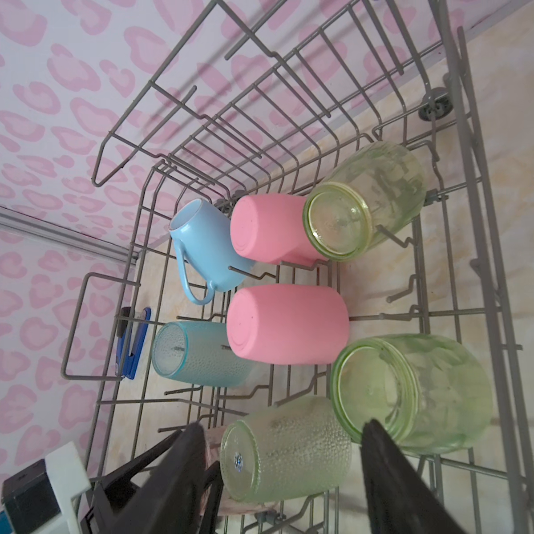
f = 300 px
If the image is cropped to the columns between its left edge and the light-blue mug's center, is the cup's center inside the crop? no
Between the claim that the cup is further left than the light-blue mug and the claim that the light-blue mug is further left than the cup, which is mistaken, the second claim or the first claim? the first claim
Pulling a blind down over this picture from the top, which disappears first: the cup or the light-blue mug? the light-blue mug
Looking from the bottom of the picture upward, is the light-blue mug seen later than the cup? yes
